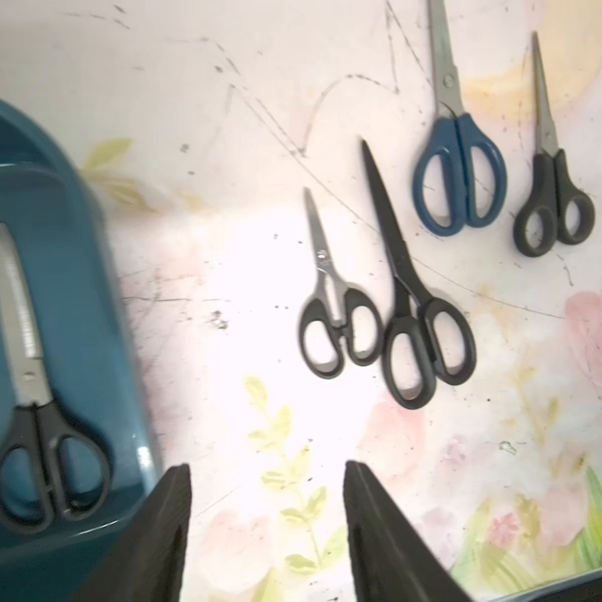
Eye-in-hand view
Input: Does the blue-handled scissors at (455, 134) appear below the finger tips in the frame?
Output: No.
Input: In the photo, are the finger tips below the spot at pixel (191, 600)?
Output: No.
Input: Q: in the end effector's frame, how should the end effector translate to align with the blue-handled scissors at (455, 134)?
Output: 11.9 centimeters to the right and 7.6 centimeters up, then it's aligned.
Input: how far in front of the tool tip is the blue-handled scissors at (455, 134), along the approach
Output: 17.1 centimeters in the pointing direction.
